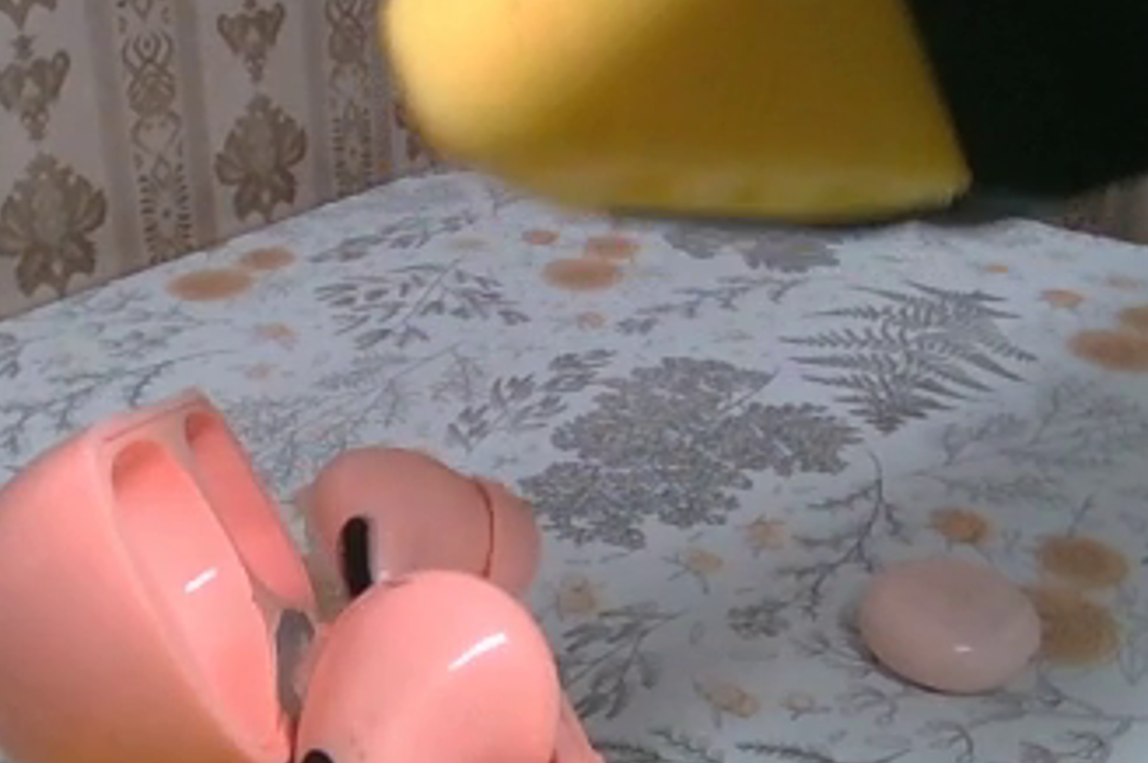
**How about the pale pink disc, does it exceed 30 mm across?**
Yes.

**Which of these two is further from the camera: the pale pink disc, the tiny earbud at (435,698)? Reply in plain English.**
The pale pink disc is further away.

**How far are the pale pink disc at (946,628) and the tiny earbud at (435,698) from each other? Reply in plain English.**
It's about 347 mm.

